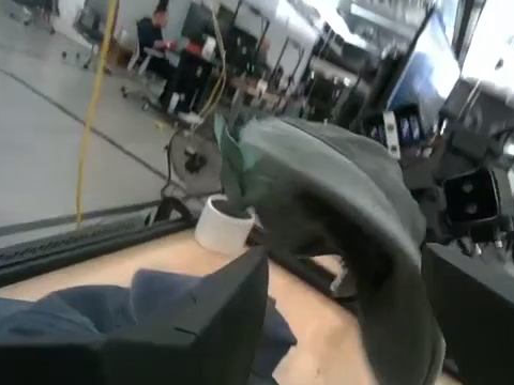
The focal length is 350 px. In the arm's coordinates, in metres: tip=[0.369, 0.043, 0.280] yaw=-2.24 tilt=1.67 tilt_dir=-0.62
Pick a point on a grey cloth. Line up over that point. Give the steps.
Grey cloth: pixel (326, 190)
Spot straight below the gripper: below the image
Error right in the image ~ -0.010 m
Error up in the image ~ 0.026 m
Image right, in the arm's axes = (cos(yaw), sin(yaw)) = (cos(-2.24), sin(-2.24)) = (-0.620, -0.784)
Image up, in the arm's axes = (-sin(yaw), cos(yaw)) = (0.784, -0.620)
Move = error right * image right + error up * image up = -0.010 * (-0.620, -0.784) + 0.026 * (0.784, -0.620) = (0.027, -0.008) m
Goal = tip + move = (0.369, 0.043) + (0.027, -0.008) = (0.396, 0.035) m
Length of the move = sqrt(0.027**2 + (-0.008)**2) = 0.028 m
Lined up before the move (within 0.02 m)? 0.028 >= 0.02, so no
